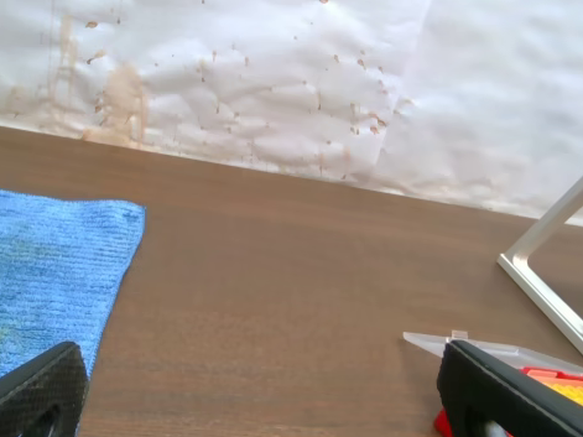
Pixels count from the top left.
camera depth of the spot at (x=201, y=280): 37.4 cm
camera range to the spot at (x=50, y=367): 8.1 cm
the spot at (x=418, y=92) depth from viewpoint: 61.3 cm
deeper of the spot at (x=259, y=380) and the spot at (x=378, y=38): the spot at (x=378, y=38)
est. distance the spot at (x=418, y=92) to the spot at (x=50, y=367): 62.3 cm
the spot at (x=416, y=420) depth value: 30.5 cm
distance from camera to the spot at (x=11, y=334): 26.5 cm
